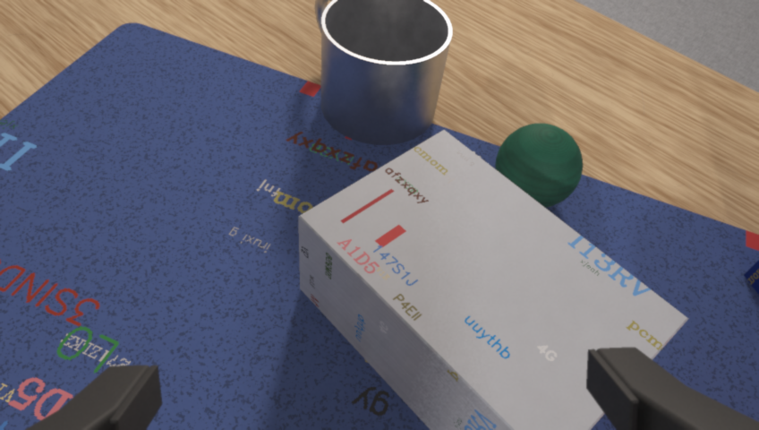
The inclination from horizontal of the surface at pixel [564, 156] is 34°.
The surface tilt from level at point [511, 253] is 0°.
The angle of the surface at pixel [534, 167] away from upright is 39°.
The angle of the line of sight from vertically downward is 40°.
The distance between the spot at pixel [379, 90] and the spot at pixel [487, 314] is 18.7 cm.
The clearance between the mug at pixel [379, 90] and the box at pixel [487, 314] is 6.0 cm.
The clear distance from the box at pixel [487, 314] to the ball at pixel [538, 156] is 3.6 cm.
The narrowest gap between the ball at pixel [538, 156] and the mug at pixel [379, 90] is 6.2 cm.
